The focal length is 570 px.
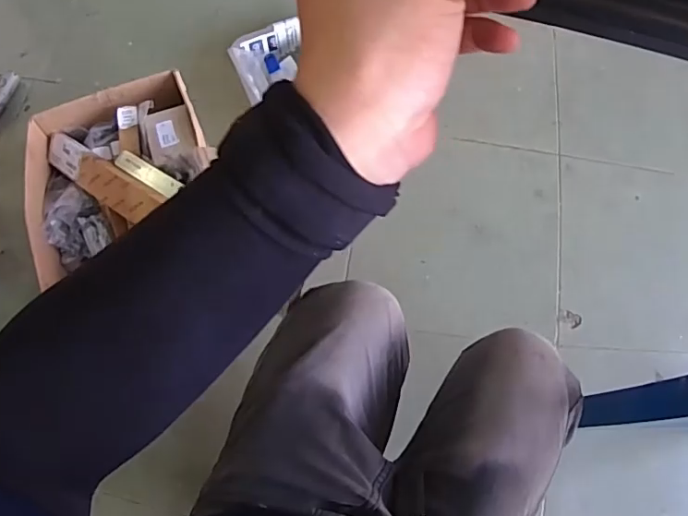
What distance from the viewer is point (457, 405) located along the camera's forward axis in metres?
0.634

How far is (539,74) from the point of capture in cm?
118.0

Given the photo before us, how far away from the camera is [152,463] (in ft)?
2.972

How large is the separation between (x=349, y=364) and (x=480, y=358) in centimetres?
15.8

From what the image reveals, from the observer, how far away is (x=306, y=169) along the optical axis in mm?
186

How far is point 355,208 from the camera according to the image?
20.2 cm

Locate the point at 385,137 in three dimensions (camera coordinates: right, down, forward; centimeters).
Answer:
(1.4, -4.1, 19.2)

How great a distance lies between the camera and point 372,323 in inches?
27.65

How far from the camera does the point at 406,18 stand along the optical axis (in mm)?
180

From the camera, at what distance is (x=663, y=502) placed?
34.07 inches

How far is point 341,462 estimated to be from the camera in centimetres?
58.0

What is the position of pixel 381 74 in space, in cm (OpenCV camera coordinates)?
(1.2, -6.0, 18.1)

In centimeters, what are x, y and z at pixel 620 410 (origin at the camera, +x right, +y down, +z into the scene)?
(33.2, 20.0, 62.8)
